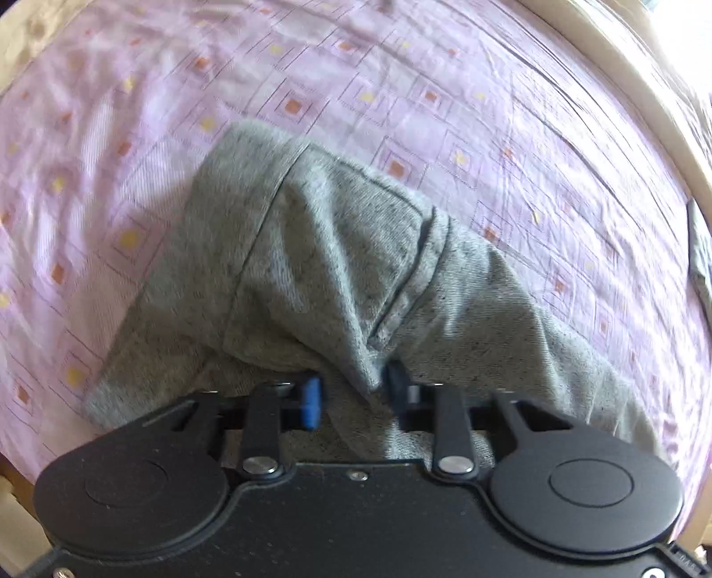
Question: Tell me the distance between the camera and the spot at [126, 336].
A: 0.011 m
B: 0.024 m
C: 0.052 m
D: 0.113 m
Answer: D: 0.113 m

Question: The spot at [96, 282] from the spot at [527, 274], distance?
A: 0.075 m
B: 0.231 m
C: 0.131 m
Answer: B: 0.231 m

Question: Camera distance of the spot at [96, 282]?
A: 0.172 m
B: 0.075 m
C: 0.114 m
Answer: C: 0.114 m

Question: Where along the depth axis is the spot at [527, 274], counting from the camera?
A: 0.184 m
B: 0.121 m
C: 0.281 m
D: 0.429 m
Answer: A: 0.184 m

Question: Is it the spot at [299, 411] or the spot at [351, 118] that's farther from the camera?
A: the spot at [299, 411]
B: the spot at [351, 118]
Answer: B: the spot at [351, 118]

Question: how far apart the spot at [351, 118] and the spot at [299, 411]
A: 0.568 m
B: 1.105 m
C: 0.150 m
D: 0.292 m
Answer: C: 0.150 m

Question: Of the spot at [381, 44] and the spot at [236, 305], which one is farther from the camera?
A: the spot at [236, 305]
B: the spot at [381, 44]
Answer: B: the spot at [381, 44]

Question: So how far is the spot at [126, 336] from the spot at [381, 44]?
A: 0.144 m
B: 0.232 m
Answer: B: 0.232 m

